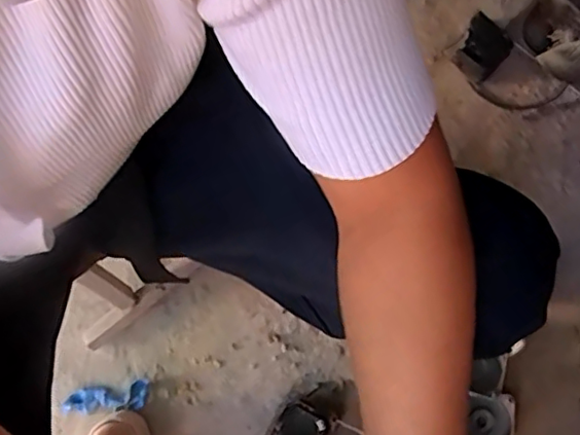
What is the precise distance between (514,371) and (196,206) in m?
0.575

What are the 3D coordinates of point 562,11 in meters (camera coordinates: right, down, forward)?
(0.378, -0.286, 0.779)

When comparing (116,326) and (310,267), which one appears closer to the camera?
(310,267)

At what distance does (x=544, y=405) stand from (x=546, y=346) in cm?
8.2

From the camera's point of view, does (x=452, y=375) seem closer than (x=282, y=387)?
Yes

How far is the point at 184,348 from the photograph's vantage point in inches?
34.47

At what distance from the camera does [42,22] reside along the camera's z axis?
23.7cm

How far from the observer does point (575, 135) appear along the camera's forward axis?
0.846 m

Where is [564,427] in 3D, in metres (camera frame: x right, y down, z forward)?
(0.382, 0.293, 0.793)

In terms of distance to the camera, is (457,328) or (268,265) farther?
(268,265)

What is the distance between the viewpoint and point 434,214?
31.1cm

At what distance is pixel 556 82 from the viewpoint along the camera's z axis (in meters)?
0.847

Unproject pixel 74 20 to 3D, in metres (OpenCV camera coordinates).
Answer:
(-0.081, -0.076, 0.240)

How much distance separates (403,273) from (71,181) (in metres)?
0.198

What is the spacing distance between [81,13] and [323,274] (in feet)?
0.841

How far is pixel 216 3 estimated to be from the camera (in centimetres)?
22.8

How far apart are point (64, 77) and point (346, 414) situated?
673 mm

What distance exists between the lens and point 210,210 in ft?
1.539

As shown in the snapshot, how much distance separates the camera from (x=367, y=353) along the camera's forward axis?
0.332 metres

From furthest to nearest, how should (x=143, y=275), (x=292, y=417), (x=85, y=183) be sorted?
(x=292, y=417) → (x=143, y=275) → (x=85, y=183)

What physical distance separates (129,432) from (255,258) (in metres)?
0.480

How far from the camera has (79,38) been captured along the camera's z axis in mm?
250

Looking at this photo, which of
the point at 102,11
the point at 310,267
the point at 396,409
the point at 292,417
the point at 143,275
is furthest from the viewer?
the point at 292,417
